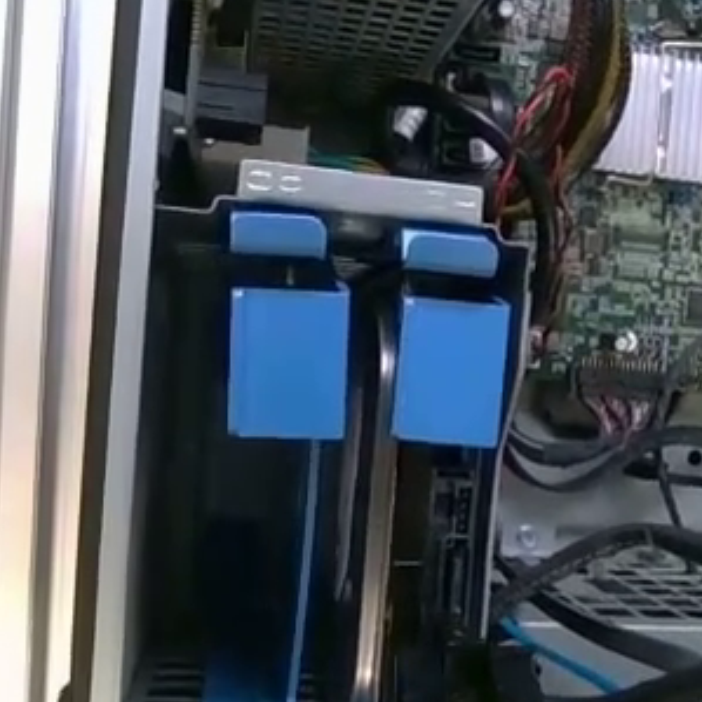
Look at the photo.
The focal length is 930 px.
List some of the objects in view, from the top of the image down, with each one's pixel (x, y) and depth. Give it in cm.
- black cable: [433, 97], 23.3 cm
- black cable: [541, 451], 30.9 cm
- black cable: [576, 480], 31.8 cm

